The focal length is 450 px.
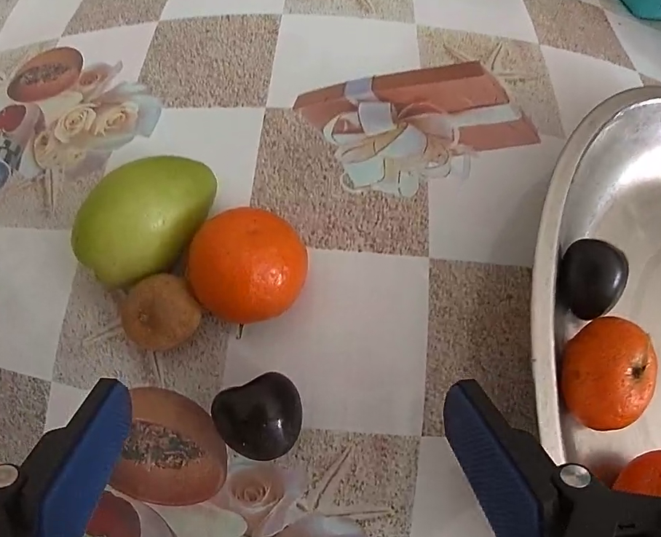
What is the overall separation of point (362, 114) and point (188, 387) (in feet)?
0.409

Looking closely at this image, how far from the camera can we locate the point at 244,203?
163 mm

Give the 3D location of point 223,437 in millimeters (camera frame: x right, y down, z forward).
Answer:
(-31, 51, 124)

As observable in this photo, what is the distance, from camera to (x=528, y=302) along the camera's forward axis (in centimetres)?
15.1

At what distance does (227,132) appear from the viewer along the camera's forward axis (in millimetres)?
174

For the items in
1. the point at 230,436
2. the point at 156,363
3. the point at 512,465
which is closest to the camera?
the point at 512,465

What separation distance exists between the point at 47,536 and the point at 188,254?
100mm

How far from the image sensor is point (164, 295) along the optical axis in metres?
0.129

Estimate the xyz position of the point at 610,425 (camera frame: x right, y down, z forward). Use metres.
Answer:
(0.090, 0.049, 0.116)

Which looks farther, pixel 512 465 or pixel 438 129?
pixel 438 129

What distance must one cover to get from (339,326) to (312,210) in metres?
0.044

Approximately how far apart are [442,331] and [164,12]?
0.690 ft

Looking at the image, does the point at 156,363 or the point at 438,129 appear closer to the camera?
the point at 156,363

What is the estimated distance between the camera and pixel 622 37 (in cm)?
20.5

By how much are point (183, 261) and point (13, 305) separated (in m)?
0.083

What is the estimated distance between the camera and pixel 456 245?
158 millimetres

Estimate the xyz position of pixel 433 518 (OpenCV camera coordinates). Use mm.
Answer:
(35, 80, 126)

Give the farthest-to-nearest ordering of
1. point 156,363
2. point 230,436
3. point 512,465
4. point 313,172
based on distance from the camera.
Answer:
point 313,172
point 156,363
point 230,436
point 512,465

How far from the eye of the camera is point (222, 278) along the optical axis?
125 millimetres

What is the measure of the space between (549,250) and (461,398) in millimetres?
53

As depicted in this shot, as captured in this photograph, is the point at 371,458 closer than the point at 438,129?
Yes

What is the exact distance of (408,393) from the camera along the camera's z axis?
140 mm

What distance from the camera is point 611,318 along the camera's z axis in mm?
126
